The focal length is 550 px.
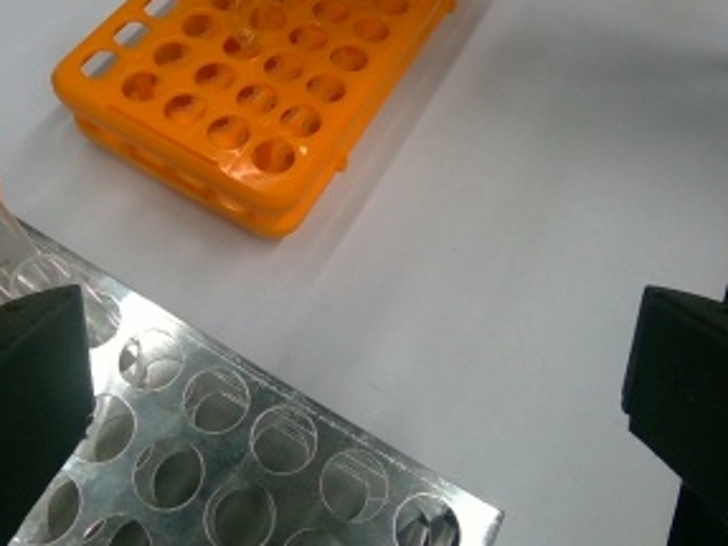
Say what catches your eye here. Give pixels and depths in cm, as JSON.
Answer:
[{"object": "metal tube rack", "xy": [277, 471], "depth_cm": 15.4}, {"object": "held tube", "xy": [244, 13], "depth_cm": 25.8}, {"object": "orange rack", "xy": [277, 92], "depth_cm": 24.1}]

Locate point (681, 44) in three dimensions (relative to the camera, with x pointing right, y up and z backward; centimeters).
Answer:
(20.1, 14.6, -37.0)

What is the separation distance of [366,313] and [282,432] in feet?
0.346

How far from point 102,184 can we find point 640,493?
0.926ft

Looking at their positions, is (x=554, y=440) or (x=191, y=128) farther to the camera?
(x=554, y=440)

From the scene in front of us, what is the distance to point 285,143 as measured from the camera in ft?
0.758

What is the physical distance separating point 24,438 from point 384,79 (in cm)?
23.2

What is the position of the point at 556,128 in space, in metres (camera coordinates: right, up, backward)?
(0.109, 0.082, -0.325)

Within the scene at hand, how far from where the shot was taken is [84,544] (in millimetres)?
137

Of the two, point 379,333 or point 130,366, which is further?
point 379,333

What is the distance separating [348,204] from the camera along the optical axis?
0.919ft

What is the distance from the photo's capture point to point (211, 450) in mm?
152

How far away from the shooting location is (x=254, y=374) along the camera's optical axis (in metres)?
0.164

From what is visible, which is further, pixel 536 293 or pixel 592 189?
pixel 592 189

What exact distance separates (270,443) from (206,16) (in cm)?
20.3

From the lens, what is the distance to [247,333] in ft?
0.798

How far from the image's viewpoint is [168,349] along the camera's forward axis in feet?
0.534

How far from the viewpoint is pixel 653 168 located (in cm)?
32.4
